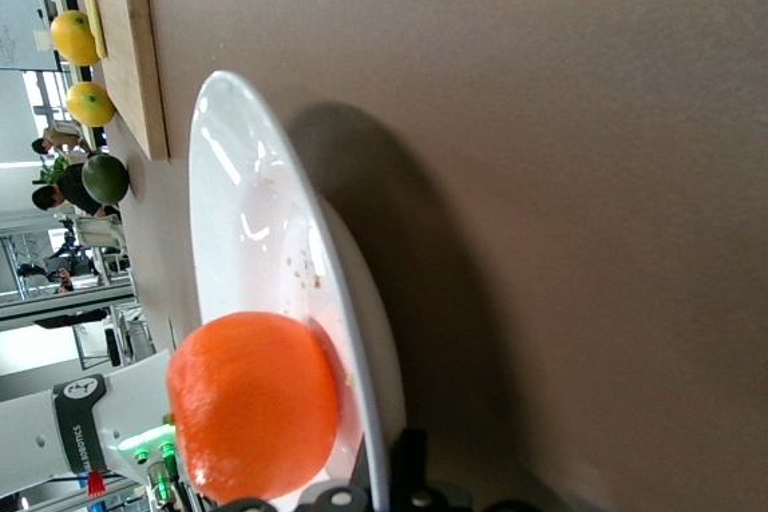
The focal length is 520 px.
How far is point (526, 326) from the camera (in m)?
0.117
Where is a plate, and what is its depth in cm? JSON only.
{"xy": [274, 250], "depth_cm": 22.8}
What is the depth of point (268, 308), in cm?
24.4
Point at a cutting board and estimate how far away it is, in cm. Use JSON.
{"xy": [129, 67], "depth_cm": 47.1}
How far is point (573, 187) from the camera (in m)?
0.099
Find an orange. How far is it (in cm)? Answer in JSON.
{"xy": [250, 388], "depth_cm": 17.5}
